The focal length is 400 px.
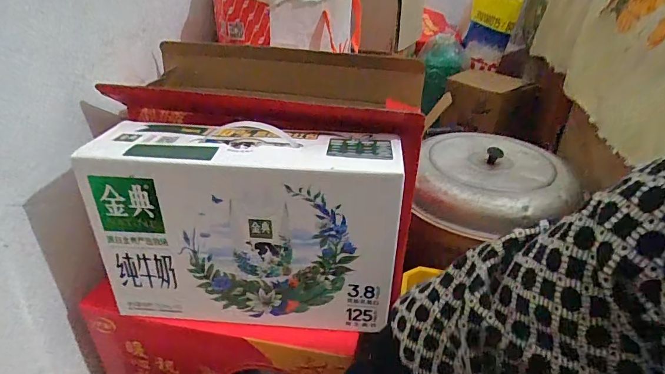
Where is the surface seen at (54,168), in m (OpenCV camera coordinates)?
(-0.322, -0.021, 0.468)

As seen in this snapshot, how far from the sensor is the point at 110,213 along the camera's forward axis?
1.384ft

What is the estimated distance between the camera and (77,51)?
49.3 cm

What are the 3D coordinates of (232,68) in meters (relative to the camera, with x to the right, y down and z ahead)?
(-0.142, -0.168, 0.572)

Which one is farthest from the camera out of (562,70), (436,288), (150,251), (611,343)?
(562,70)

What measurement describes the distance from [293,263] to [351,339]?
0.117 m

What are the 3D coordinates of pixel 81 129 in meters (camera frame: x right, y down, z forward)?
(-0.312, -0.071, 0.502)

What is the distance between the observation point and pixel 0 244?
0.427 meters

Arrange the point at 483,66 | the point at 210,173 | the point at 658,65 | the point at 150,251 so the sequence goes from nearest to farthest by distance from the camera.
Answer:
the point at 210,173 → the point at 150,251 → the point at 658,65 → the point at 483,66

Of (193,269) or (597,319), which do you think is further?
(193,269)

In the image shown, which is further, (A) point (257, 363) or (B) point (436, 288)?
(A) point (257, 363)

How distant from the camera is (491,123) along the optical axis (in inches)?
41.17

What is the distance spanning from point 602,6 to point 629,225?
32.51 inches

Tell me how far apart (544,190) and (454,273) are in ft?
1.466

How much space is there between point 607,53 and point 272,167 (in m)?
0.753

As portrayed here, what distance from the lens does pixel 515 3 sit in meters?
1.183

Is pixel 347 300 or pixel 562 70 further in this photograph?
pixel 562 70

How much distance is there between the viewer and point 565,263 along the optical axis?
236mm

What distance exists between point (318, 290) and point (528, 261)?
247 mm

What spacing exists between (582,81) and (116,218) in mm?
895

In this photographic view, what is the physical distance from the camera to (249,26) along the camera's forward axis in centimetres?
63.0

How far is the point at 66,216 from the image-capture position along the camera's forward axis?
49.5 cm

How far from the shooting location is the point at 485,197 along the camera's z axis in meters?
0.651
